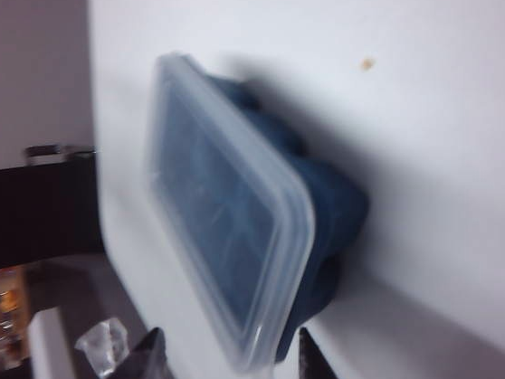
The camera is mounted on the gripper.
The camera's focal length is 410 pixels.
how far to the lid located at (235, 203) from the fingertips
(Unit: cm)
5 centimetres

